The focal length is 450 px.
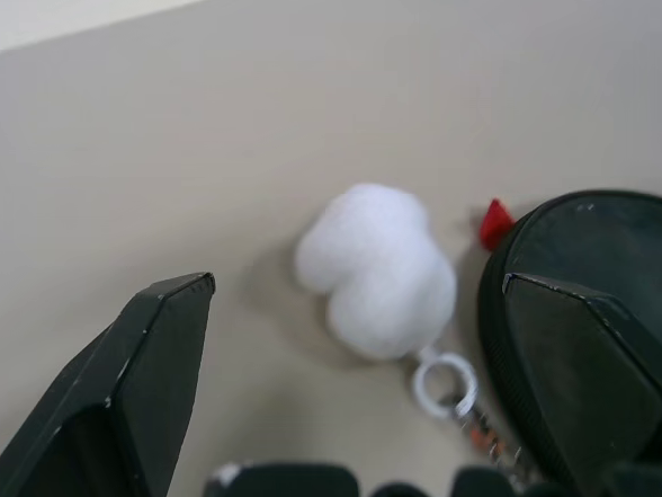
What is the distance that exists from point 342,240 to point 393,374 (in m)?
0.05

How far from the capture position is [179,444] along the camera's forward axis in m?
0.08

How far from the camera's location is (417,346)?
16.2cm

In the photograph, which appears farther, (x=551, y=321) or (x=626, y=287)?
(x=626, y=287)

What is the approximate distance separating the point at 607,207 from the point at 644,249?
0.084ft

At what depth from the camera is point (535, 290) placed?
0.09m

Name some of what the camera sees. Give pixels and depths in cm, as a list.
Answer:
- white fluffy pom-pom [379, 269]: 15.6 cm

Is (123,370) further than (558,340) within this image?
No

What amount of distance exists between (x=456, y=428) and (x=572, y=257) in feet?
0.32

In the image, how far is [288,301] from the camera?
0.579ft

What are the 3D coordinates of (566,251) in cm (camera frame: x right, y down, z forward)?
(10.6, 0.2, 20.0)

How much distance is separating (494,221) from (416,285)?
7.7 cm

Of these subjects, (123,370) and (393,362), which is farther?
(393,362)

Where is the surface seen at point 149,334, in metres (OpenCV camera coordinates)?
(-0.028, 0.013, 0.068)

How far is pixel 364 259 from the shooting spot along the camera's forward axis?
15.8 centimetres

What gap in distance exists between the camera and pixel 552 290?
86mm

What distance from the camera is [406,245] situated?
6.28 inches

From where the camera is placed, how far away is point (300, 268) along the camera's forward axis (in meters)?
0.17
